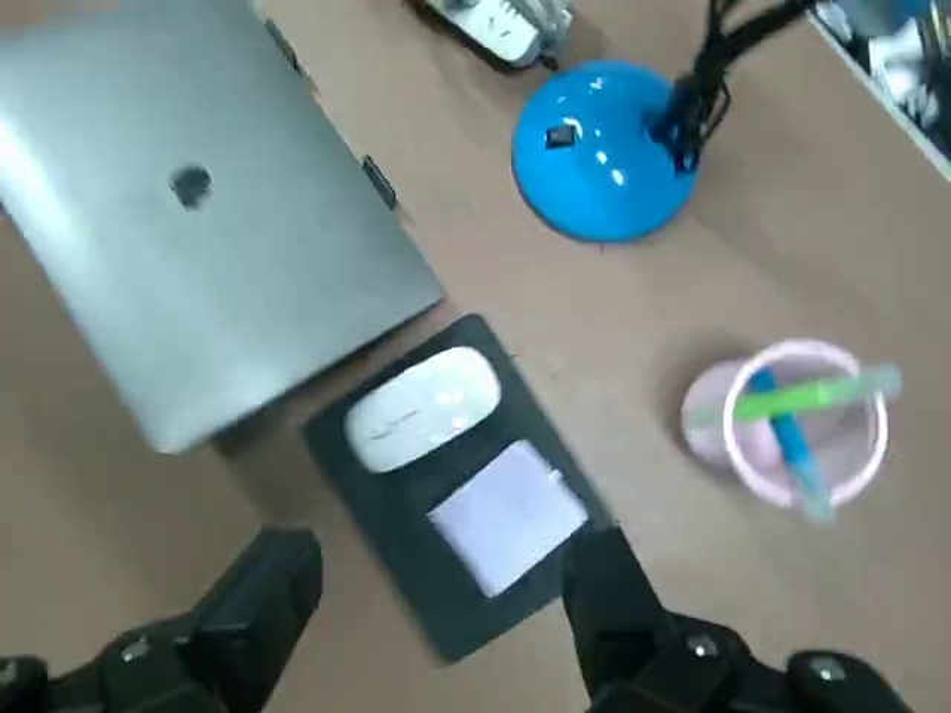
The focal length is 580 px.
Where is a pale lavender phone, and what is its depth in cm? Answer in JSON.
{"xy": [508, 513], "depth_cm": 40.0}
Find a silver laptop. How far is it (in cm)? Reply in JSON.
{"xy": [193, 223], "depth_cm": 37.2}
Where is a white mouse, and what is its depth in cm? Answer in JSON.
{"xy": [421, 404], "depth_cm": 39.3}
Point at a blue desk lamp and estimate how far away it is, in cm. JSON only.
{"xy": [602, 147], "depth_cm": 41.7}
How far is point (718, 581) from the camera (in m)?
0.397
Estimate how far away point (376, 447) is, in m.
0.395
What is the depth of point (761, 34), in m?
0.279
